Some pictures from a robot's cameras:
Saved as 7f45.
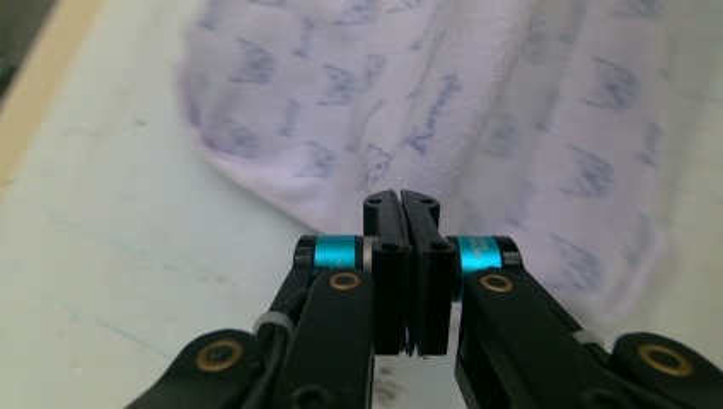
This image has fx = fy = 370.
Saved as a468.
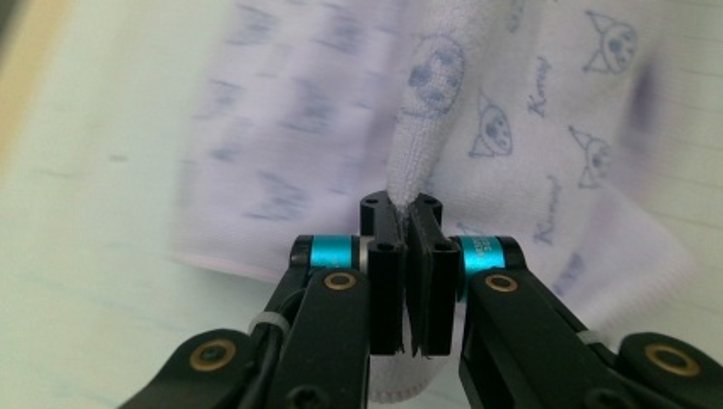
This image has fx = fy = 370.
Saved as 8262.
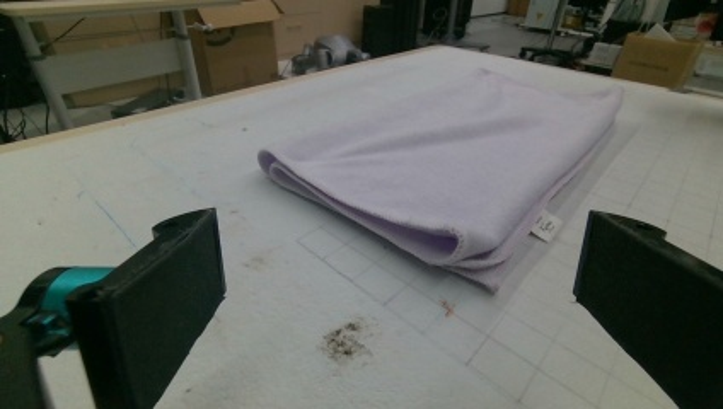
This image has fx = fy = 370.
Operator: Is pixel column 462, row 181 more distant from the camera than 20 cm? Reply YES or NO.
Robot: YES.
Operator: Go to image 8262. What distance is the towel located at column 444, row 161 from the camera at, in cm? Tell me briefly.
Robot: 31.6 cm.
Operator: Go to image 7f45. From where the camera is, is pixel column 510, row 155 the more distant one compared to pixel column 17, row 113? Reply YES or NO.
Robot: NO.
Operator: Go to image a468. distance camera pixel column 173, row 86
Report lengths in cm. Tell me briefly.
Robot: 25.2 cm from the camera.
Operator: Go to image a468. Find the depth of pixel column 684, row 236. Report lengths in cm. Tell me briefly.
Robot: Somewhere near 18.0 cm.
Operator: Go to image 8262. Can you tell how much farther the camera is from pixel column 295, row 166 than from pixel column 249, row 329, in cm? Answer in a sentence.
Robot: That's about 10.2 cm.
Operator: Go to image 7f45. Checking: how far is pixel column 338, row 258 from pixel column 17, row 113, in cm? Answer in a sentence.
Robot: My estimate is 37.8 cm.
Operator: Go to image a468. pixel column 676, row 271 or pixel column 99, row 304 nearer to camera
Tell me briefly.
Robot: Closer: pixel column 676, row 271
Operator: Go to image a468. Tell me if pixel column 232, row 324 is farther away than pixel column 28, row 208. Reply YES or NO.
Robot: NO.
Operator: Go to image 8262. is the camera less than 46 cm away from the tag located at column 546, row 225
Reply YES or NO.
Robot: YES.
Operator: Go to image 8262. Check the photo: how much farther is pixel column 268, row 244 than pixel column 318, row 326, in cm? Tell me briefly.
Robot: 4.8 cm farther.
